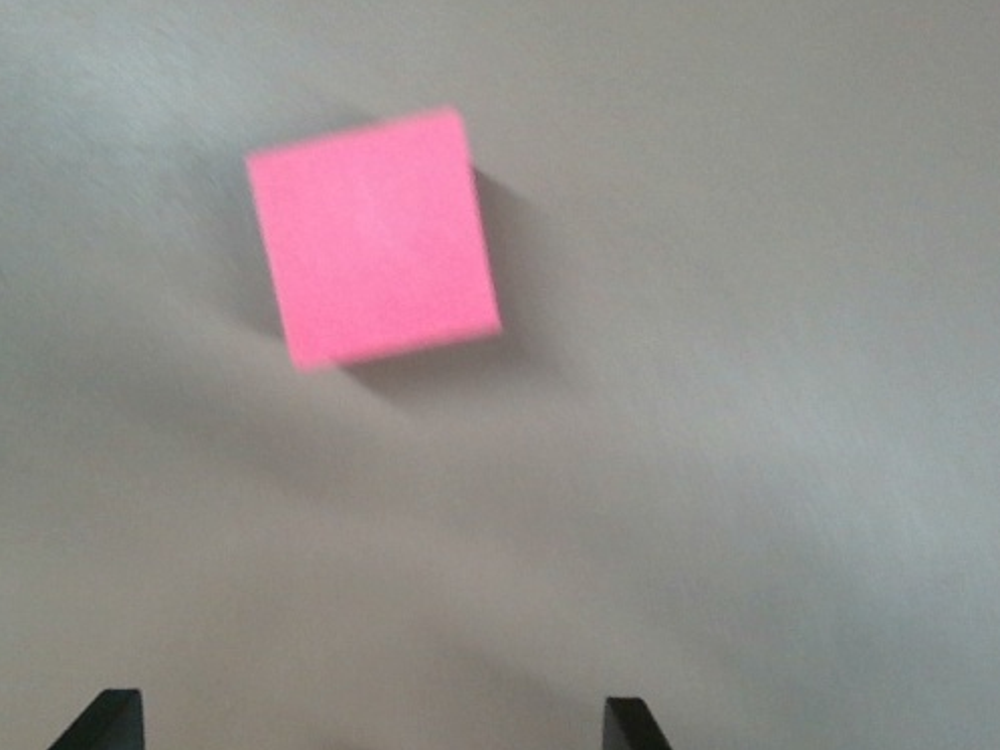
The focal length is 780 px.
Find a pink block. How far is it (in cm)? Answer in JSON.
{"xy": [369, 210], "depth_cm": 21.1}
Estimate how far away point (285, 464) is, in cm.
28.5
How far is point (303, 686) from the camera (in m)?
0.298
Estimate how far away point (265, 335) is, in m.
0.278
